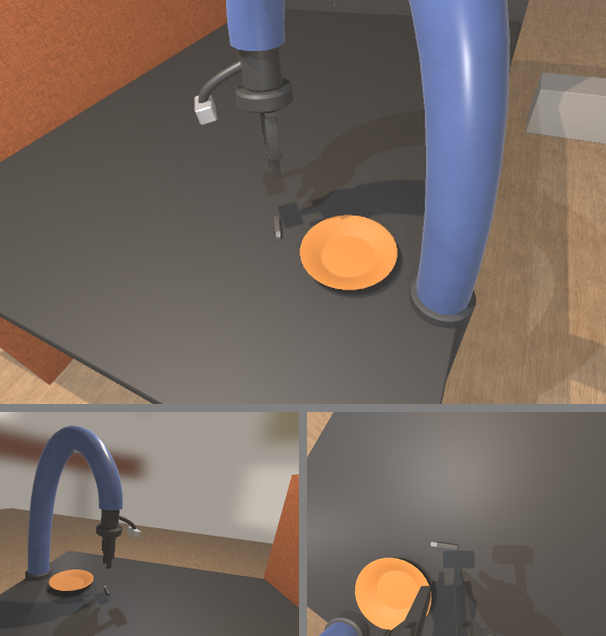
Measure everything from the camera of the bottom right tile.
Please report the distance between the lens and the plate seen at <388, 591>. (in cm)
24.8 cm.
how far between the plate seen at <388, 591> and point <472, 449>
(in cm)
33.3 cm.
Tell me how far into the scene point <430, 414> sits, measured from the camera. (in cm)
21.1 cm.
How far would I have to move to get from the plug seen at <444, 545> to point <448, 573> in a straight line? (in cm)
6.2 cm.
